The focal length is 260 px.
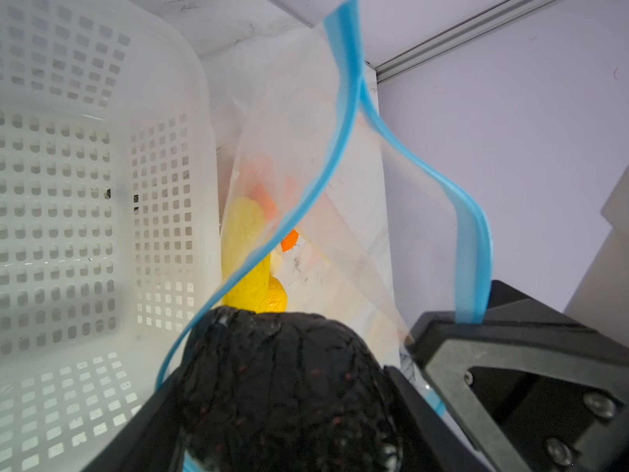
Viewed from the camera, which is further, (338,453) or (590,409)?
(590,409)

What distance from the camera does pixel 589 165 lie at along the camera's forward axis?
1.738ft

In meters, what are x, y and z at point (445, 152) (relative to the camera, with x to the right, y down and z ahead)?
(0.301, -0.183, 0.656)

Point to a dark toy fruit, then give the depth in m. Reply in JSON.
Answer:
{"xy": [284, 388], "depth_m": 0.070}

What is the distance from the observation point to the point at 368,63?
26.20 inches

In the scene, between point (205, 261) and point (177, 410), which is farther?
point (205, 261)

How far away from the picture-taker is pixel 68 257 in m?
0.202

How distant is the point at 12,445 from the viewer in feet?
0.454

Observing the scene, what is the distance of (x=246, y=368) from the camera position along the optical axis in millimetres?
72

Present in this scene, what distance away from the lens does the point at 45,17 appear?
0.140 meters

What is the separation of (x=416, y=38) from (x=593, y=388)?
70.1cm

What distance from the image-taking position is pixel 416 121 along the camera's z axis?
2.244 feet

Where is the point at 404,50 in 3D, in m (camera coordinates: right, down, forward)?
(0.209, -0.410, 0.648)

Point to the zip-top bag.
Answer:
(284, 102)

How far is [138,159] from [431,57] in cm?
68.2

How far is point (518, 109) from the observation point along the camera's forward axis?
0.574 m

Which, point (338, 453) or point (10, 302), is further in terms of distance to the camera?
point (10, 302)

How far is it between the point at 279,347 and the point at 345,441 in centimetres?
2.7

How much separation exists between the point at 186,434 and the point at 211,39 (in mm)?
386

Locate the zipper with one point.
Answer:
(343, 131)
